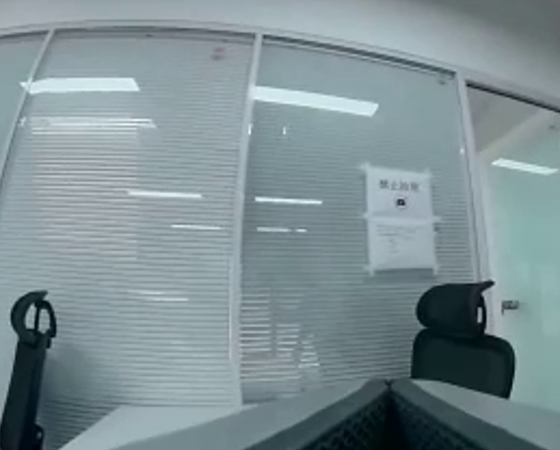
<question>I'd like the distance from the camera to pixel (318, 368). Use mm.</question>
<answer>1203 millimetres</answer>
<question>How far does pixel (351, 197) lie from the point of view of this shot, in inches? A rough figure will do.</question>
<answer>53 inches</answer>
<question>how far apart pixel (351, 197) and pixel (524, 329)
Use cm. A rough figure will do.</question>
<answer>113 centimetres</answer>
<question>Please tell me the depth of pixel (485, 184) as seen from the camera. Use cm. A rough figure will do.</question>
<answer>142 centimetres</answer>
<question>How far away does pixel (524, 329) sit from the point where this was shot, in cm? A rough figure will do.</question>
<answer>130 centimetres</answer>
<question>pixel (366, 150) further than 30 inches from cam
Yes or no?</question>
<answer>Yes</answer>
